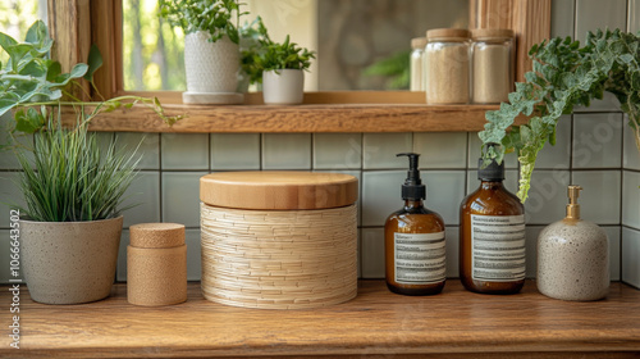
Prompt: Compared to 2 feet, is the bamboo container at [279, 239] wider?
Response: no

